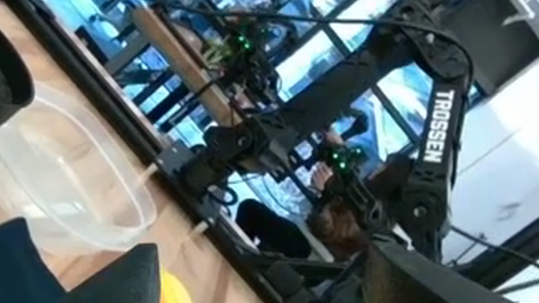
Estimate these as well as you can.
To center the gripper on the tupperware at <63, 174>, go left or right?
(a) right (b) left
b
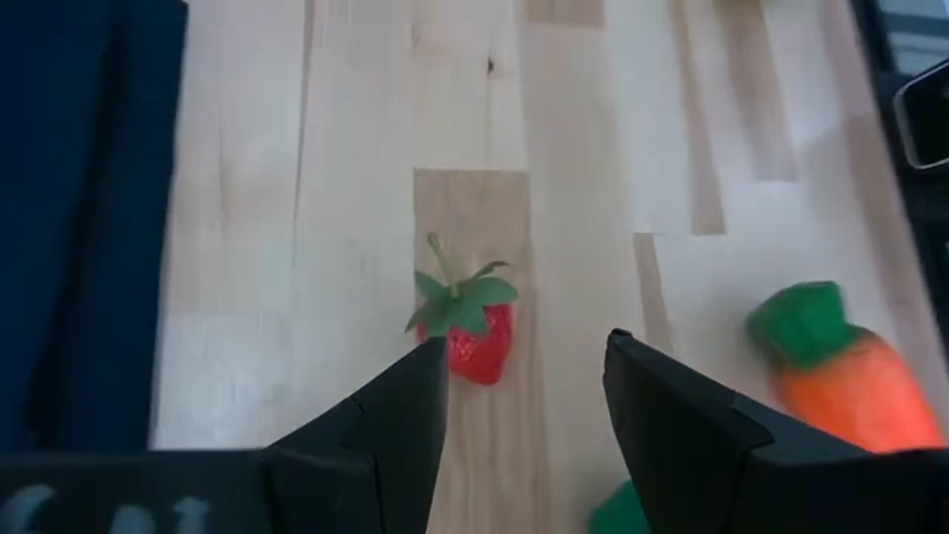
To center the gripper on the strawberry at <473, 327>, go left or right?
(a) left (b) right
a
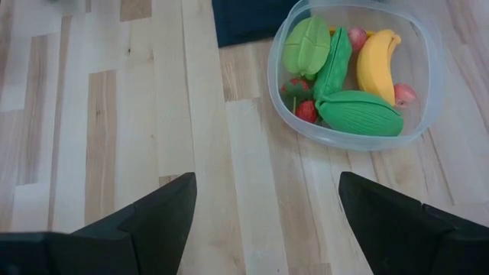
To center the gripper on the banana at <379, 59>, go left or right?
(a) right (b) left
a
